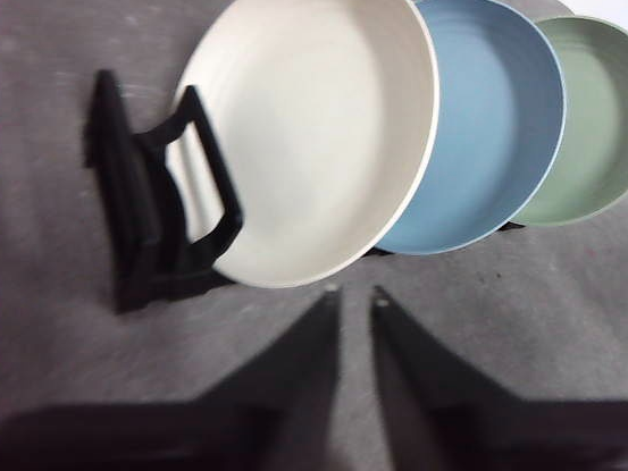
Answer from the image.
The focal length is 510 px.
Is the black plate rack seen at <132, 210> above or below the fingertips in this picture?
The black plate rack seen at <132, 210> appears above the fingertips in the picture.
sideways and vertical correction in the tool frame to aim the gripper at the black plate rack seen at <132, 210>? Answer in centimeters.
Move the gripper 11.3 centimetres to the left and 2.5 centimetres down.
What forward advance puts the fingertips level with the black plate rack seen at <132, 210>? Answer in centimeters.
12.9 centimetres along the approach axis.
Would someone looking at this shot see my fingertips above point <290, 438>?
Yes.
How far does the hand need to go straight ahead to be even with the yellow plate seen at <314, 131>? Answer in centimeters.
Roughly 21.6 centimetres.
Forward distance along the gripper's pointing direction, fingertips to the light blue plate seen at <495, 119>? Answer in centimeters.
The light blue plate seen at <495, 119>: 25.8 centimetres.
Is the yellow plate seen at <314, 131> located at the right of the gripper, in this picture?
No.
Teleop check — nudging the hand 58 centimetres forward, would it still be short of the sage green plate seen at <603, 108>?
No.
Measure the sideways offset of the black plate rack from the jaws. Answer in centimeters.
11.3 centimetres to the left, approximately.
